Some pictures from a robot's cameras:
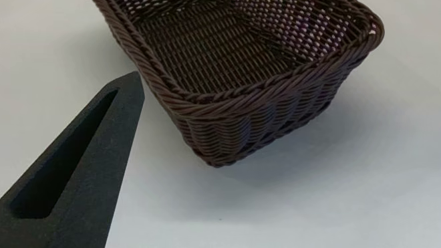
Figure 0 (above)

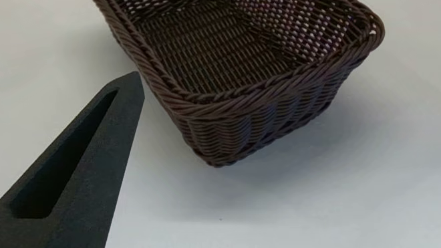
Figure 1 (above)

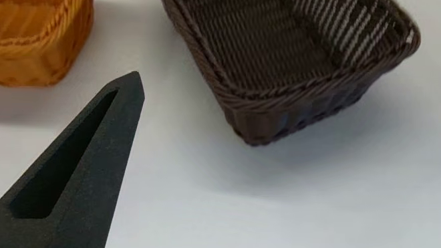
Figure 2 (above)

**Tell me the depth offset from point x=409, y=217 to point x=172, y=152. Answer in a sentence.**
The gap is 60 millimeters.

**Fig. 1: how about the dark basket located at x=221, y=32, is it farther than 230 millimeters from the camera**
Yes.

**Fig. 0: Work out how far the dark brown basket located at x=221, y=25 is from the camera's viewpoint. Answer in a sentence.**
It's about 512 millimeters away.

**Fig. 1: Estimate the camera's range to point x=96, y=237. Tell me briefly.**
Depth: 92 millimeters.

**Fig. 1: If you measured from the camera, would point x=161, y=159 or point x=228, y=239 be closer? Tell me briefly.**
Point x=228, y=239, it seems.

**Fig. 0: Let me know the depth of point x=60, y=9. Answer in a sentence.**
Its depth is about 605 millimeters.

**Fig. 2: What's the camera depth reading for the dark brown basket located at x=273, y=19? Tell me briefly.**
Looks like 515 millimeters.

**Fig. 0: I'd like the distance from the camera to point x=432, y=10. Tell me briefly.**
Close to 533 millimeters.

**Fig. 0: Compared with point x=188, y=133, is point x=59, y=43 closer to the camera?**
No.

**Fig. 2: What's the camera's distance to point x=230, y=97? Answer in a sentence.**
It's 342 millimeters away.

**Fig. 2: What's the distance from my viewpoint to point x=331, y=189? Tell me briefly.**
389 millimeters from the camera.

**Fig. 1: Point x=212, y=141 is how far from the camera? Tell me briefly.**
337 millimeters from the camera.

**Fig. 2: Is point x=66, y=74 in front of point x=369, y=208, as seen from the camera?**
No.

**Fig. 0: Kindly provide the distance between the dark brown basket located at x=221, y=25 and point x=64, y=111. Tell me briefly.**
About 199 millimeters.

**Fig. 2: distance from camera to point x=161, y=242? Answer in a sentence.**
The camera is 371 millimeters from point x=161, y=242.

